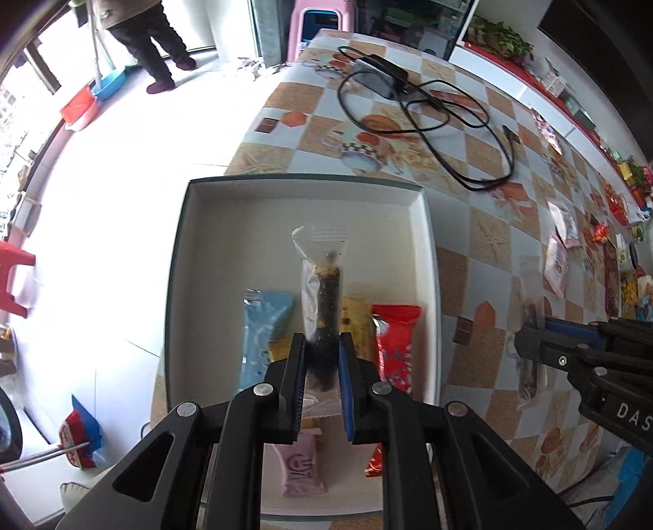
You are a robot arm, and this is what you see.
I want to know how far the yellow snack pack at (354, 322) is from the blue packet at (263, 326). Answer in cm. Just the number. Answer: 7
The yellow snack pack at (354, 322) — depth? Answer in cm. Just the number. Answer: 18
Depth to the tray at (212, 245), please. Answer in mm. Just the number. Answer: 200
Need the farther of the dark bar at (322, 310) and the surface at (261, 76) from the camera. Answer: surface at (261, 76)
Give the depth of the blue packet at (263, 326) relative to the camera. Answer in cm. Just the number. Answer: 18
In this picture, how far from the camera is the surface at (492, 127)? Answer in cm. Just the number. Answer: 26
